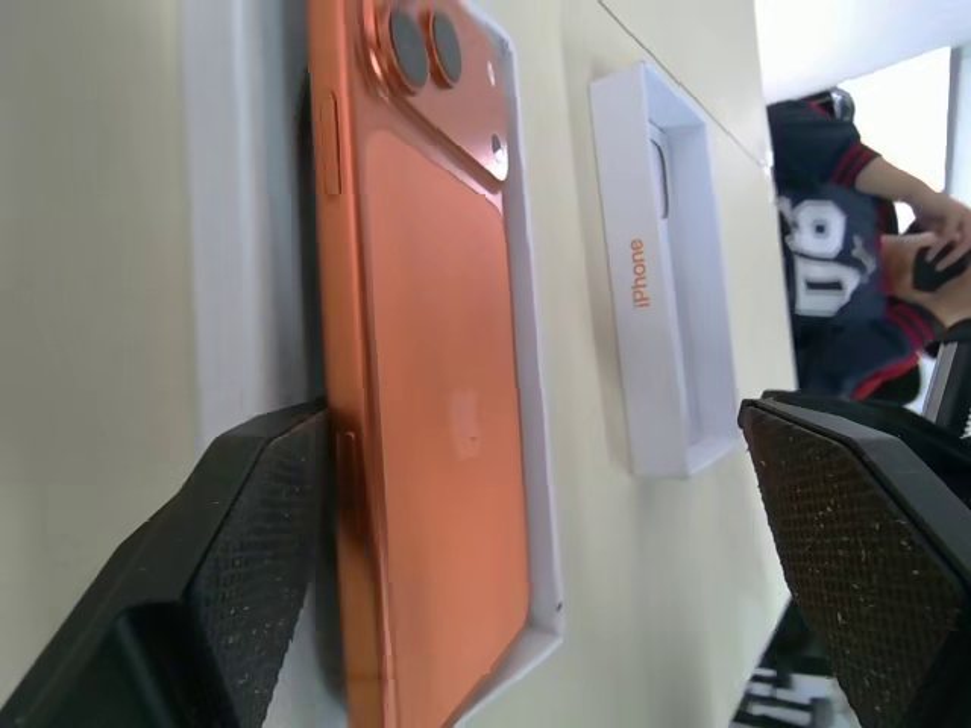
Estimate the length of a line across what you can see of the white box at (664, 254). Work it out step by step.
Physical span ≈ 19.2 cm
Edges: (645, 62), (686, 477)
Span in pixels = sqrt((686 - 645)^2 + (477 - 62)^2) = 417 px
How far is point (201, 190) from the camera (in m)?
0.112
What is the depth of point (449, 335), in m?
0.124
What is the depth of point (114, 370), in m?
0.100
